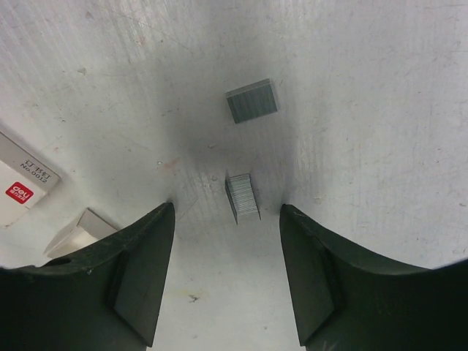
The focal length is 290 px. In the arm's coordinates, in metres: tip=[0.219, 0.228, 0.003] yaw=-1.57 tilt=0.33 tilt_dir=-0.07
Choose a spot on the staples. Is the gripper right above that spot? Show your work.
Staples: at (243, 198)
Spot straight below the gripper: (226, 209)
Offset right in the picture ~ 0.009 m
Offset up in the picture ~ 0.006 m
Picture right, in the arm's axes = (cos(yaw), sin(yaw)) = (cos(-1.57), sin(-1.57)) = (0.001, -1.000)
Picture up, in the arm's axes = (-sin(yaw), cos(yaw)) = (1.000, 0.001)
Move = offset right * picture right + offset up * picture up = 0.009 * (0.001, -1.000) + 0.006 * (1.000, 0.001) = (0.006, -0.009) m
Target = tip + move = (0.219, 0.228) + (0.006, -0.009) = (0.225, 0.219) m
Distance to move = sqrt(0.006**2 + (-0.009)**2) = 0.011 m
Lined up (within 0.02 m)? 0.011 < 0.02, so yes
